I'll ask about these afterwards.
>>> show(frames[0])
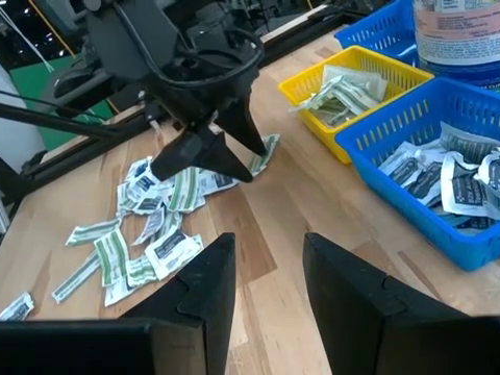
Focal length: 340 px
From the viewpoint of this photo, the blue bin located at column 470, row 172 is 0.234 m away.
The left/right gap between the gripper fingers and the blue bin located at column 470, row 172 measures 0.150 m to the right.
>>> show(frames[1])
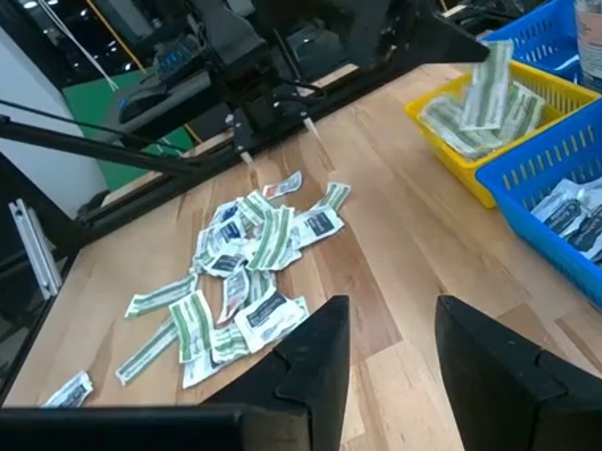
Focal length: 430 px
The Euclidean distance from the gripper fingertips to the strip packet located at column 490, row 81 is 0.327 m.
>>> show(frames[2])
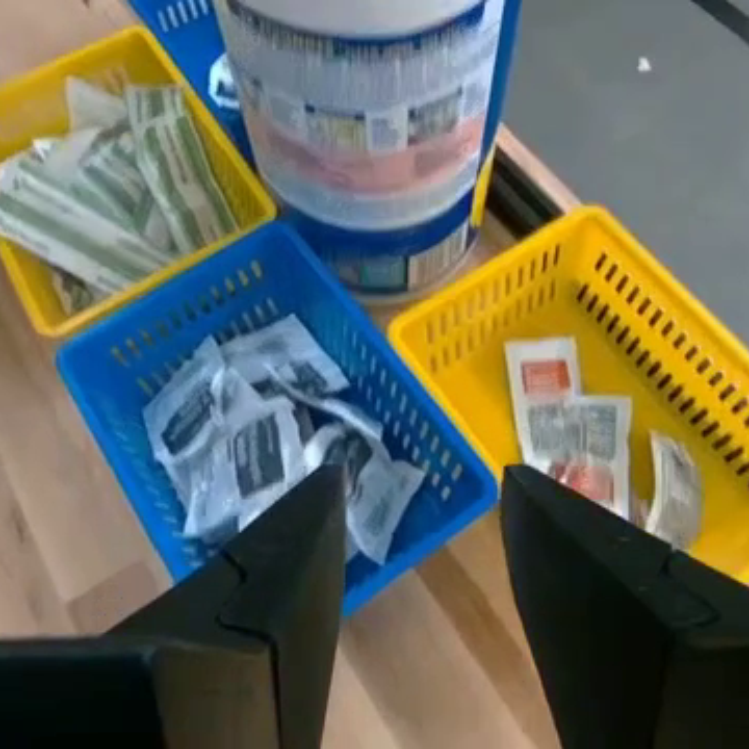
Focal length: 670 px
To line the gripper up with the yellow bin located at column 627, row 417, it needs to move 0.104 m to the right.
